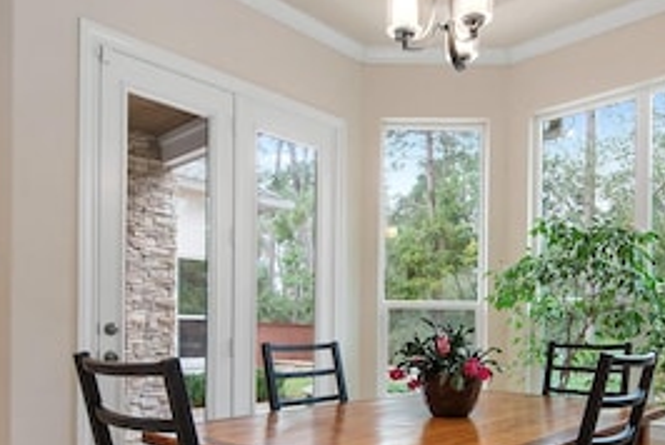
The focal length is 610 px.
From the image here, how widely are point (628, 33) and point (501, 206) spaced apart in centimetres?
125

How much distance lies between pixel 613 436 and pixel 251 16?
3092mm

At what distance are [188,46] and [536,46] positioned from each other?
2240 mm

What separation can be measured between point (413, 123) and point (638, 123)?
1454 millimetres

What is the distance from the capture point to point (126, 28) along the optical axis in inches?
125

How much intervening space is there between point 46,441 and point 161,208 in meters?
1.25

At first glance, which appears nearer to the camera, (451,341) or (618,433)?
(618,433)

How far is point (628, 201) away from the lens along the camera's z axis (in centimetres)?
364

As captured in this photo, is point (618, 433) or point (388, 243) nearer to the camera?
point (618, 433)

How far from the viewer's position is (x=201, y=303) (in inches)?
130

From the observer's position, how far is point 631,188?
3653 mm

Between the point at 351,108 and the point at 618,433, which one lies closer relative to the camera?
the point at 618,433

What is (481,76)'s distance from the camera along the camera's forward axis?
438 centimetres

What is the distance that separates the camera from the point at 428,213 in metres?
4.30

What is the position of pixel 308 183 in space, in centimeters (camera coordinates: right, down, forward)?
(-14, -21, 402)

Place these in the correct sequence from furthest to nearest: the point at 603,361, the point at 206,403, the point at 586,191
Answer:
1. the point at 586,191
2. the point at 206,403
3. the point at 603,361

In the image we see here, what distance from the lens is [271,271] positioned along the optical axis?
3.69 meters

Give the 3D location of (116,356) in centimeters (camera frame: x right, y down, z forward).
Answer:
(-101, 65, 287)

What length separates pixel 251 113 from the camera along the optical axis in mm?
3667

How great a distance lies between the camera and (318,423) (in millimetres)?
1815

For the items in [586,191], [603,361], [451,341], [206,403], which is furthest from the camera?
[586,191]

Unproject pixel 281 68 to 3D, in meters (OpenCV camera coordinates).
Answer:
(-0.29, -0.87, 3.89)

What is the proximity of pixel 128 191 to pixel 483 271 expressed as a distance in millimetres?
2333
